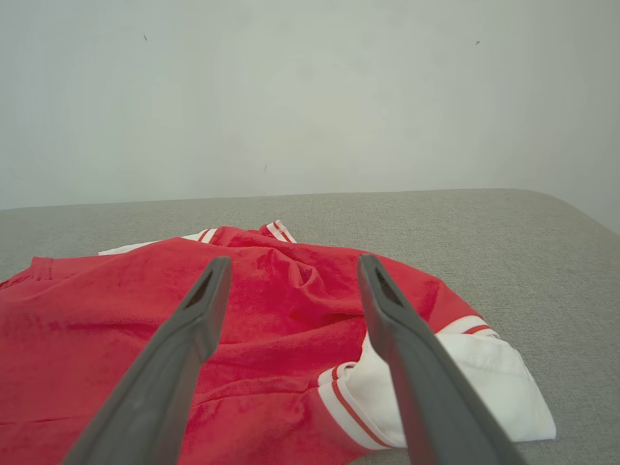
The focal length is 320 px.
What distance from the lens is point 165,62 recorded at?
1.904 ft

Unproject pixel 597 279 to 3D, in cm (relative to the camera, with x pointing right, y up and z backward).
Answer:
(26.8, -4.3, -28.7)

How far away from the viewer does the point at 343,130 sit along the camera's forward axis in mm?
610

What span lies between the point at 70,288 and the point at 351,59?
533 mm

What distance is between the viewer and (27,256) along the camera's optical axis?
0.361 meters

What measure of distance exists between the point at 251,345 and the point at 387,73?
20.91 inches

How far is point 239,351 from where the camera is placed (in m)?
0.201

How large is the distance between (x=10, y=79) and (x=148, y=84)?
0.956 ft

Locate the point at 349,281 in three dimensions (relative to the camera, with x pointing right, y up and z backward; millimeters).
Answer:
(31, -40, -252)

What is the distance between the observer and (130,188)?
69.3cm

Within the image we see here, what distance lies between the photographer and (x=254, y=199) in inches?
19.21

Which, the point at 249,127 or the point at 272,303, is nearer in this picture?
the point at 272,303

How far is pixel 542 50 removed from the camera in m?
0.530

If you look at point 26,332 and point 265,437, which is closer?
point 265,437

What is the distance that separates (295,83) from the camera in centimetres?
58.1

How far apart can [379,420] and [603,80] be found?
0.697m

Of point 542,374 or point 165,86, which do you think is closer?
point 542,374
